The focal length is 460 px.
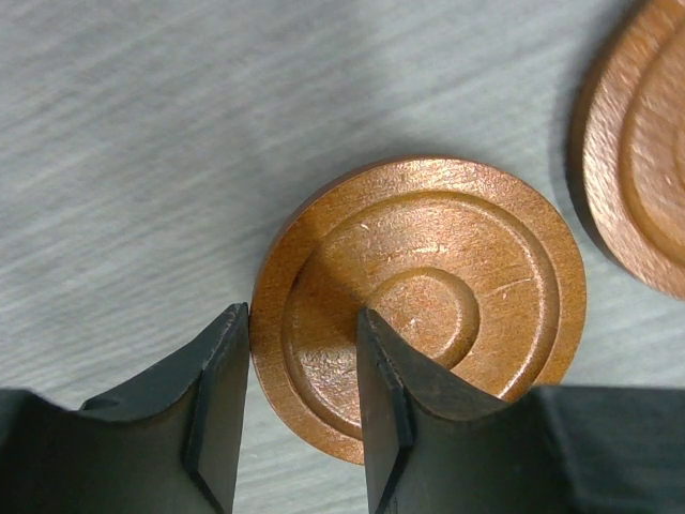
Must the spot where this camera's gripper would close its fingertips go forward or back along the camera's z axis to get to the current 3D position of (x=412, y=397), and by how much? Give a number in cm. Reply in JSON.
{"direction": "back", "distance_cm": 7.3}

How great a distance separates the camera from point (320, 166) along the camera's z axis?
0.494 ft

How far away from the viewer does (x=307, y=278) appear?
0.147 meters

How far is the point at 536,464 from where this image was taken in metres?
0.037

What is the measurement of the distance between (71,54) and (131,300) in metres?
0.084

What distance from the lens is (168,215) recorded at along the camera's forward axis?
155 millimetres

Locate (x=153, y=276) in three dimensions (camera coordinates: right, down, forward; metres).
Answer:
(-0.068, 0.007, 0.161)

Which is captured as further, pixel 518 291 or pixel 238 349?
pixel 518 291

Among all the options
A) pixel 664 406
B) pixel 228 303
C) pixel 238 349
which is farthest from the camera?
pixel 228 303

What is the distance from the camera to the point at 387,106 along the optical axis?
0.477 feet

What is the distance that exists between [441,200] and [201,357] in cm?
8.3

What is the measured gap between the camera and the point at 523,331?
156 millimetres

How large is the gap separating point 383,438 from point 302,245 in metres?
0.071

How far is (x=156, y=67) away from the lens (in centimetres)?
14.0

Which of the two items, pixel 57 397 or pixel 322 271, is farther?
pixel 57 397

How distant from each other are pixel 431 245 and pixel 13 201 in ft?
0.470

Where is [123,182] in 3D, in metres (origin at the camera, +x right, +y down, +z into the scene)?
(-0.074, -0.025, 0.151)

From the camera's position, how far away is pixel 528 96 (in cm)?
14.5

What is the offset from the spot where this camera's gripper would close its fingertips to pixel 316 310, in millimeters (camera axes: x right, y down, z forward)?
(5, -2, 2)

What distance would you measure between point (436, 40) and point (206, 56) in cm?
7.0

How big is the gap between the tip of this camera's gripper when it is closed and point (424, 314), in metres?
0.041

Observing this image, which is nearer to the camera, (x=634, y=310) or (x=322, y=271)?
(x=322, y=271)

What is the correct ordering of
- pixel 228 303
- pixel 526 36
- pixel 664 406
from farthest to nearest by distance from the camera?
1. pixel 228 303
2. pixel 526 36
3. pixel 664 406

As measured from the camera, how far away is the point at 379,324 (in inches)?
4.92

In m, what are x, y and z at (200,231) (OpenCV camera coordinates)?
(-0.049, -0.009, 0.157)

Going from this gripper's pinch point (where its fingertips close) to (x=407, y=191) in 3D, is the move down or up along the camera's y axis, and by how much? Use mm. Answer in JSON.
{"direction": "up", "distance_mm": 38}

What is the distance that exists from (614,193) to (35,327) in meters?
0.206
